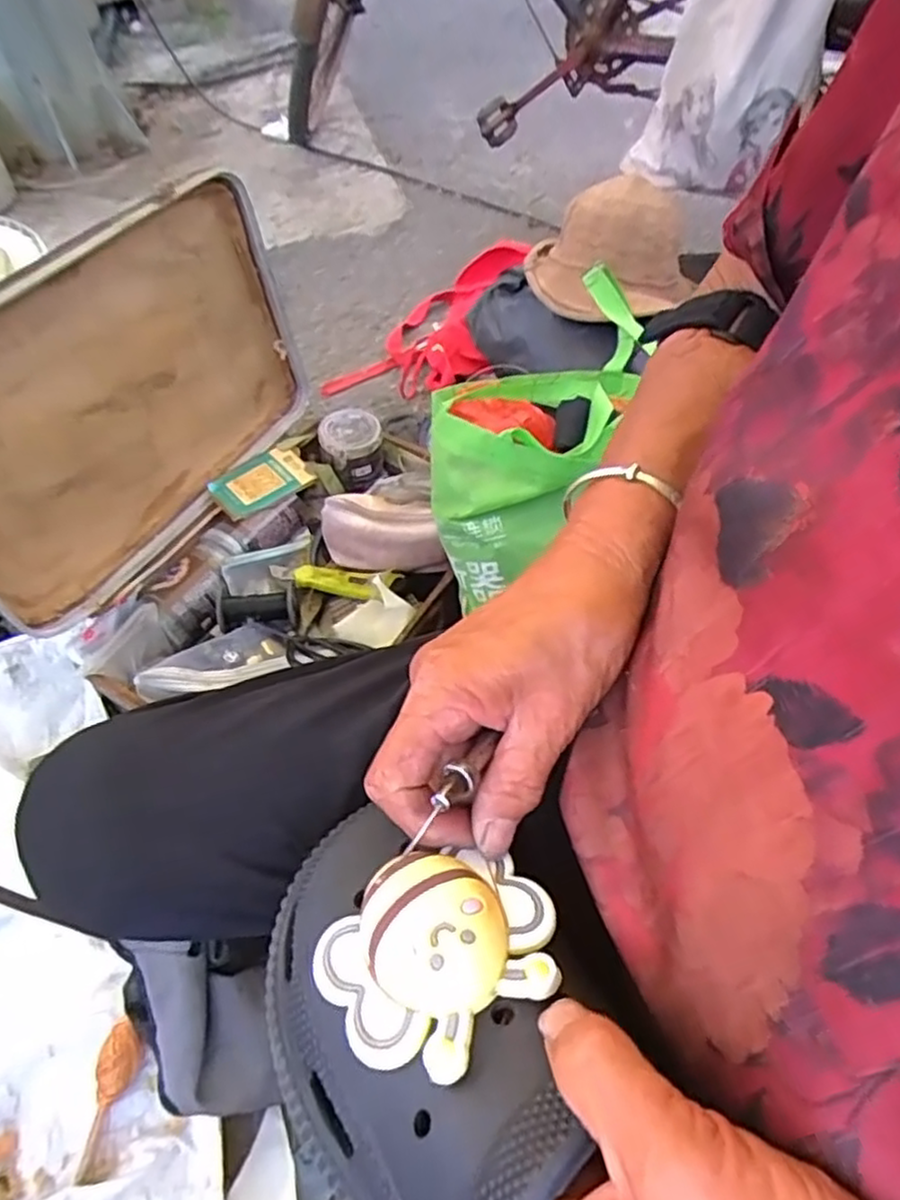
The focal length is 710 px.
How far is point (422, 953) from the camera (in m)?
0.229
